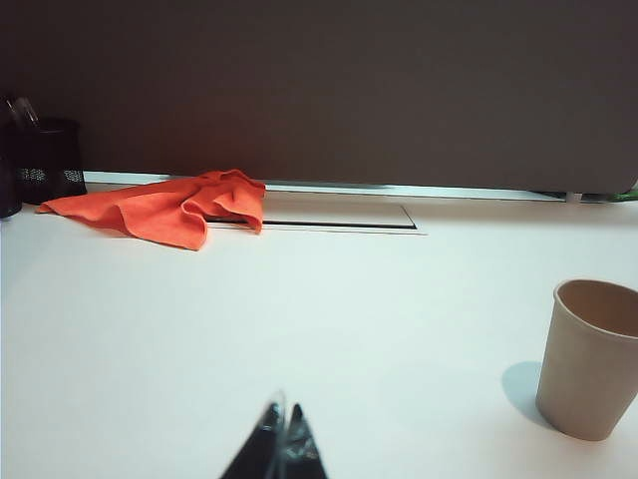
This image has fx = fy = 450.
(1) What's the distance to the spot at x=621, y=243 from the camera position? Tell me briefly.
Solution: 63.8 cm, roughly.
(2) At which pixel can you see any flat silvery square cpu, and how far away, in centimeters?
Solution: I don't see the flat silvery square cpu anywhere in the frame.
(3) Point to any cup, then give the depth in centimeters.
Solution: x=590, y=357, 28.5 cm
(4) I want to know how far the spot at x=45, y=221 is from the camera. Tell me briefly.
Solution: Approximately 56.4 cm.
